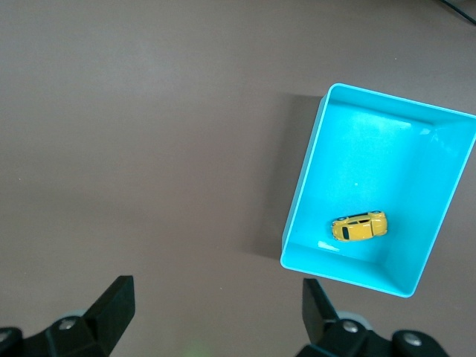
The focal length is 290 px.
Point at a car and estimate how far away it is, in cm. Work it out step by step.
Location: (358, 227)
Edges: (333, 233), (387, 222)
Size in pixels = √((387 - 333)² + (233 - 222)²) = 55 px
Physical size ≈ 10.2 cm
Distance from the camera = focal length · physical size / size in pixels = 290 · 10.2 / 55 = 53.8 cm
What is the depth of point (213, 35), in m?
0.536
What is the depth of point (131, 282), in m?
0.147
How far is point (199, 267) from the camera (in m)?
0.623
